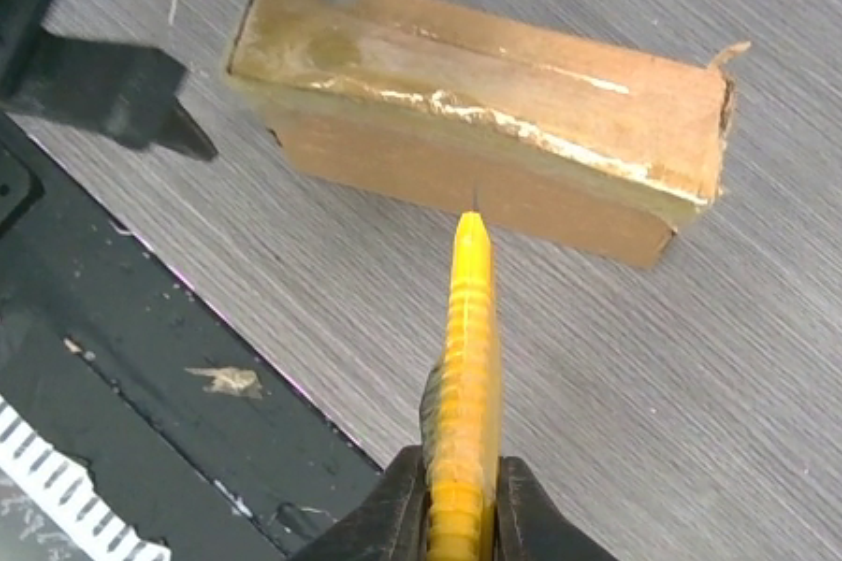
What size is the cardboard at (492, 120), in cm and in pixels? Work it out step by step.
True size ≈ 18.0 cm
Endpoints: (229, 58), (718, 174)
Apparent size = √((718 − 229)² + (174 − 58)²) = 503 px
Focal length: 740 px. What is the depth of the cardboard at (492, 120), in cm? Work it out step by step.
Distance = focal length × true size / apparent size = 740 × 18.0 / 503 = 26.5 cm
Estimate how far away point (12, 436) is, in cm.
35.9
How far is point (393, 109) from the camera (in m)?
0.263
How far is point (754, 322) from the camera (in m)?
0.345
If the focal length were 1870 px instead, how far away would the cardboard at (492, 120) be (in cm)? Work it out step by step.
Distance = focal length × true size / apparent size = 1870 × 18.0 / 503 = 66.9 cm
